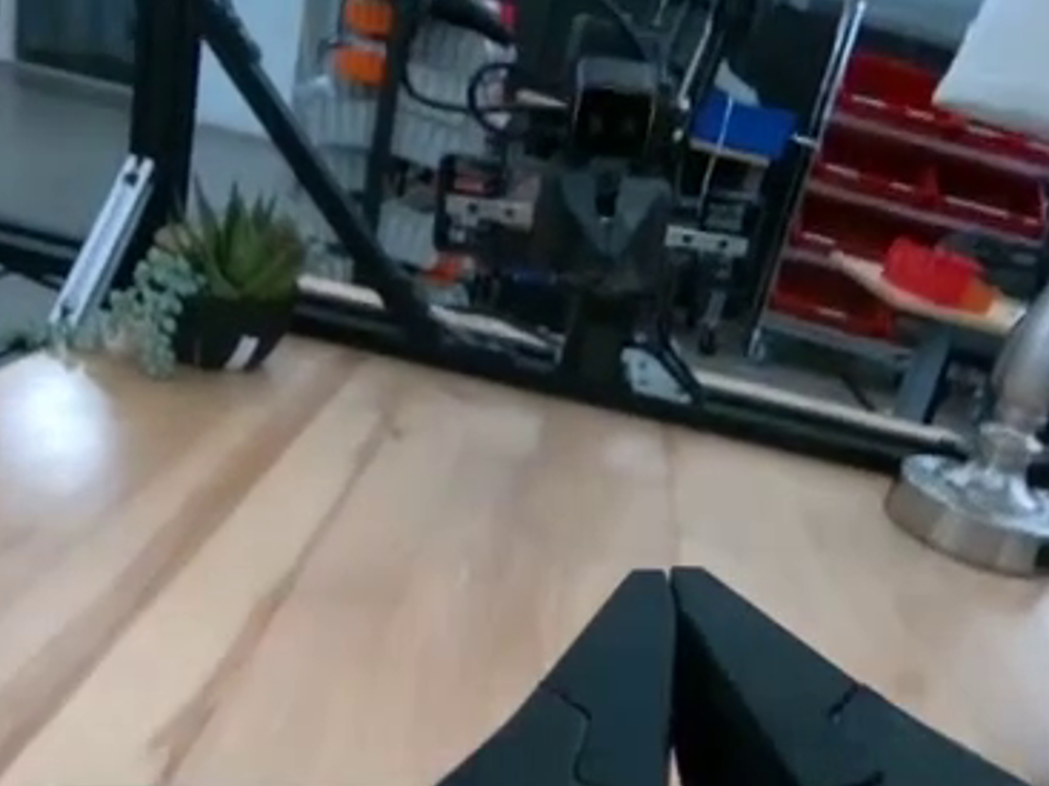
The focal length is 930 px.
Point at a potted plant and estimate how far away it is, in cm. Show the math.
Position in the image: (204, 310)
Edges: (156, 372), (276, 209)
Apparent size = √((276 - 156)² + (372 - 209)²) = 202 px
Physical size ≈ 13.1 cm
Depth = focal length · physical size / apparent size = 930 · 13.1 / 202 = 60.3 cm
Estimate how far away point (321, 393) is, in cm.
64.0
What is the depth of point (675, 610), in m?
0.09
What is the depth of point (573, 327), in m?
0.74
